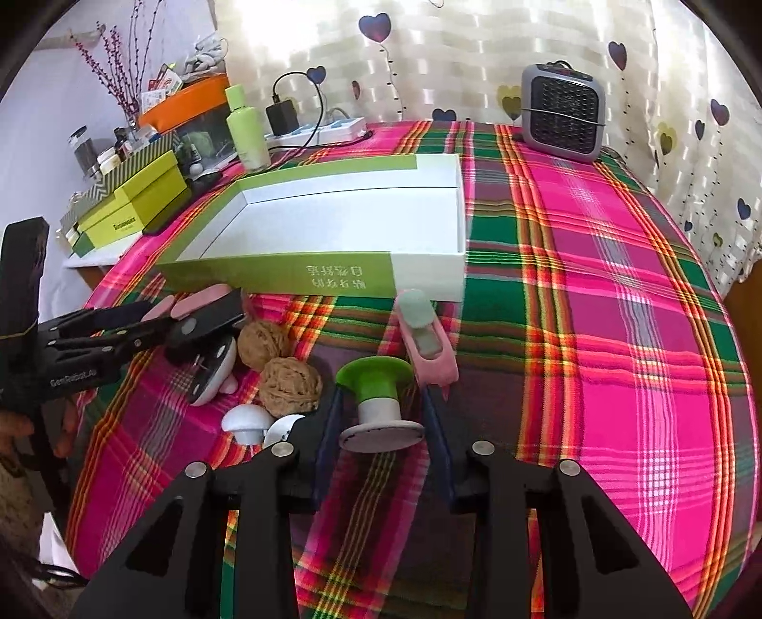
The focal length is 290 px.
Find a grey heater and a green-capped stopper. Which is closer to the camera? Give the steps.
Grey heater: at (562, 102), depth ≈ 23.6 cm
Green-capped stopper: at (371, 377), depth ≈ 11.3 cm
Depths: 11.3 < 23.6
Closer to the camera: green-capped stopper
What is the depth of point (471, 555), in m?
0.083
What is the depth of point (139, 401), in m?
0.151
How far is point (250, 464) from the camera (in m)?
0.069
